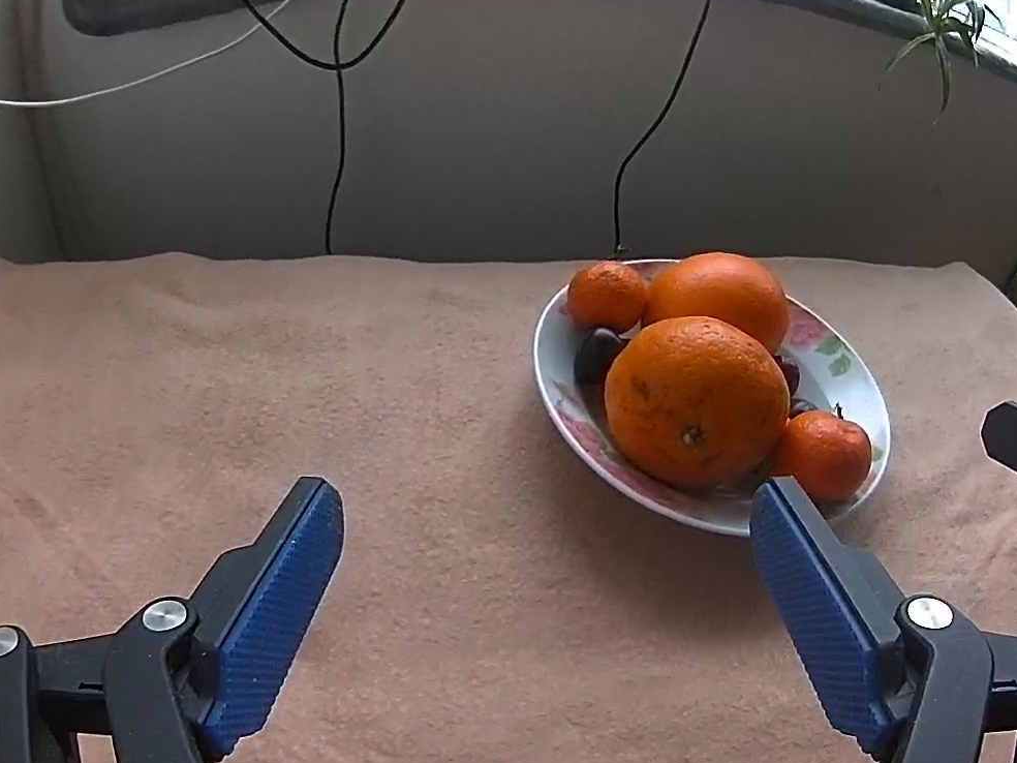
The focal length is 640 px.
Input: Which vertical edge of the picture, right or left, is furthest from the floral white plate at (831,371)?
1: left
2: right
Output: 1
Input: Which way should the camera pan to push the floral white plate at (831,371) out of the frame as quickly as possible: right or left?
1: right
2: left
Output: 2
